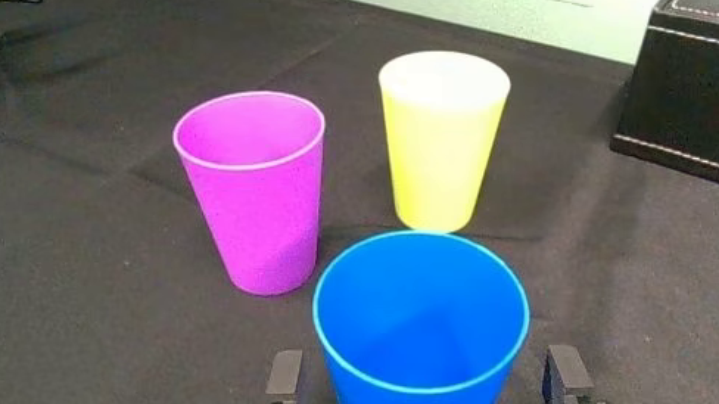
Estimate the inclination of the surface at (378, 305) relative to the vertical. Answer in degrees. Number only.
5
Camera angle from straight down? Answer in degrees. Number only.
52
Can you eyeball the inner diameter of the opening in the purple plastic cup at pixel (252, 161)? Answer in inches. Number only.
2.4
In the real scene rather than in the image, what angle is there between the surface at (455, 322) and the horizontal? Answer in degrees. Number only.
86
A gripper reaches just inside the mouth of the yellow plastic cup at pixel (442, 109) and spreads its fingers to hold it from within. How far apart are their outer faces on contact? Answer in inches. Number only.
2.4
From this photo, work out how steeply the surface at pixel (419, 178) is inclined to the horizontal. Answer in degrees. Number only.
83
